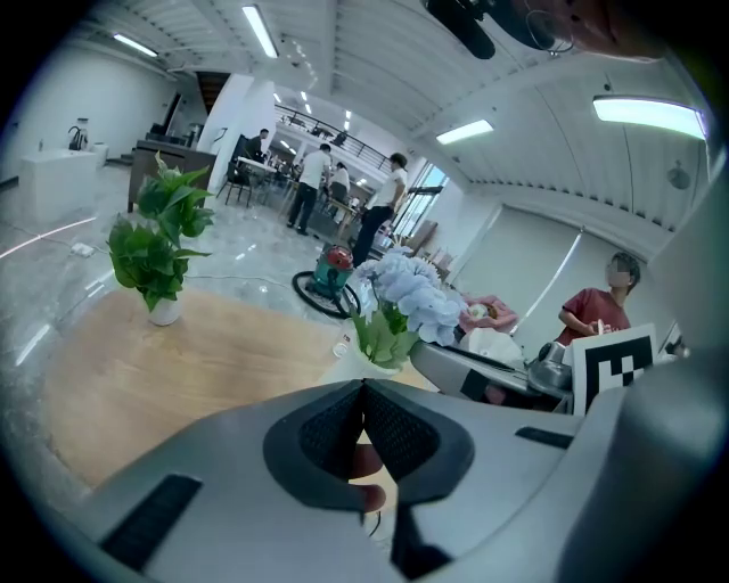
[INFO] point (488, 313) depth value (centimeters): 206
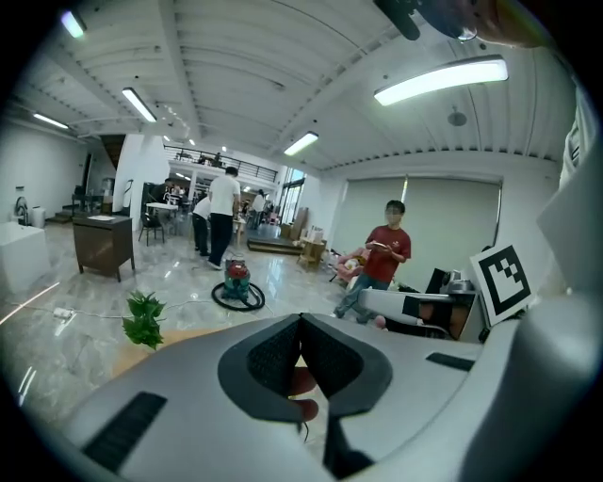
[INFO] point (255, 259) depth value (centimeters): 316
